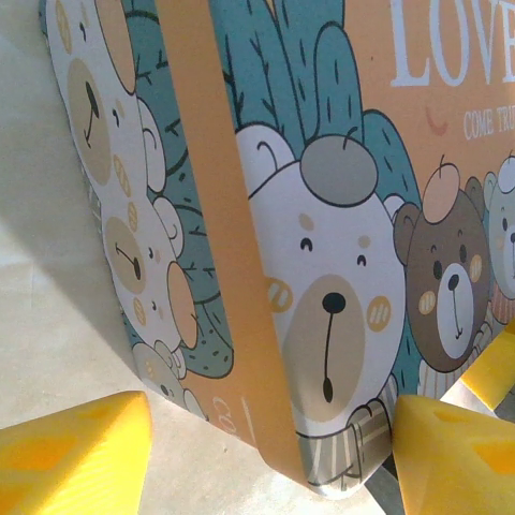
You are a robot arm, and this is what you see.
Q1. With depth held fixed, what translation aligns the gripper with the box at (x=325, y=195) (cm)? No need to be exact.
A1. Right 1 cm, up 5 cm

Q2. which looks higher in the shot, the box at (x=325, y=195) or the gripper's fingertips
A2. The box at (x=325, y=195)

